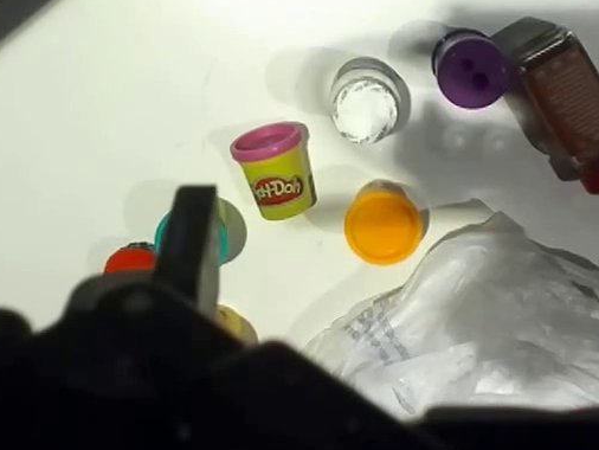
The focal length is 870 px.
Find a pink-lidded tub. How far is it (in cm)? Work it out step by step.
Position in the image: (281, 174)
Endpoints: (267, 125), (278, 219)
Apparent span = √((278 - 267)² + (219 - 125)²) = 95 px
Physical span ≈ 6.7 cm
Distance from the camera = focal length · physical span / apparent span = 870 · 6.7 / 95 = 61.4 cm
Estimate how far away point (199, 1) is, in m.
0.61
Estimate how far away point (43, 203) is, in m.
0.66
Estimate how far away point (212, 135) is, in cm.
63.0
